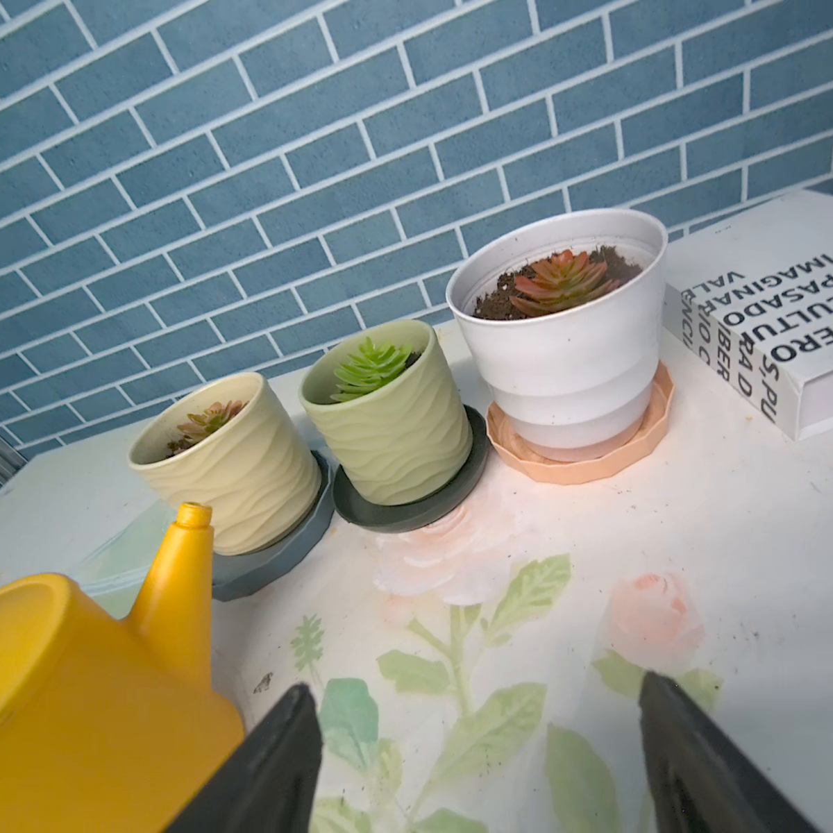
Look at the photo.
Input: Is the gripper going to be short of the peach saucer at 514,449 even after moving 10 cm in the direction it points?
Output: Yes.
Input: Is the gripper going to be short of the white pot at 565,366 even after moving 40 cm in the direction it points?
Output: No.
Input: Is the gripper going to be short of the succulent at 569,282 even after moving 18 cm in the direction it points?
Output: Yes.
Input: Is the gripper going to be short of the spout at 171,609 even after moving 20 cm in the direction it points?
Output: No.
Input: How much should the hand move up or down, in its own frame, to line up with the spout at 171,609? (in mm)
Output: 88 mm down.
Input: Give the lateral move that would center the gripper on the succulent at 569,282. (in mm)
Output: 60 mm to the right.
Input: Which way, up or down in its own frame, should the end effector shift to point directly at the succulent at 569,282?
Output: Up.
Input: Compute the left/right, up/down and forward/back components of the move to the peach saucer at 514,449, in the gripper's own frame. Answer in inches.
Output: 1.3 in to the right, 3.2 in down and 9.9 in forward.
